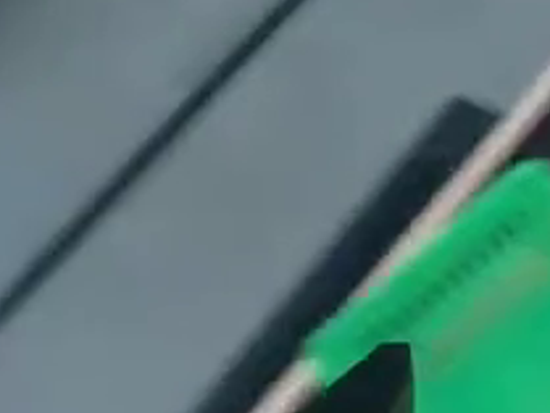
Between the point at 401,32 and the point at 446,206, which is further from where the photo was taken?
the point at 401,32

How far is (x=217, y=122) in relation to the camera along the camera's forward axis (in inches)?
74.67

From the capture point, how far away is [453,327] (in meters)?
0.343

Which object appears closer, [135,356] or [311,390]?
[311,390]

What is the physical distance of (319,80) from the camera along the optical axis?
1.804 m

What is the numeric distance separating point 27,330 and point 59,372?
150mm

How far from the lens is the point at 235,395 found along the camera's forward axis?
29.81 inches

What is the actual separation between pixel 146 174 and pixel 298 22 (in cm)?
47.3

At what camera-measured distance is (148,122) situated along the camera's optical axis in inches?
79.37

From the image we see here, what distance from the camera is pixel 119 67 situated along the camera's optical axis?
85.89 inches

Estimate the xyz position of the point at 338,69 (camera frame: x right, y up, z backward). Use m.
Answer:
(0.138, 0.285, -1.796)

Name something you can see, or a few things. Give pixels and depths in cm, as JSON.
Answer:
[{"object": "green basket", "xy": [538, 314], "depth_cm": 33.7}]

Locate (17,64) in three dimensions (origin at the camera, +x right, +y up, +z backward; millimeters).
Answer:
(-655, 369, -2405)

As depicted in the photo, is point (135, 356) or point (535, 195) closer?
point (535, 195)

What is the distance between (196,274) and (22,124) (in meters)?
0.789

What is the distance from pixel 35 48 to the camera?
240.4 centimetres

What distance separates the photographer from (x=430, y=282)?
32.6 cm

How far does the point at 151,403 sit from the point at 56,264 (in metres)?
0.461
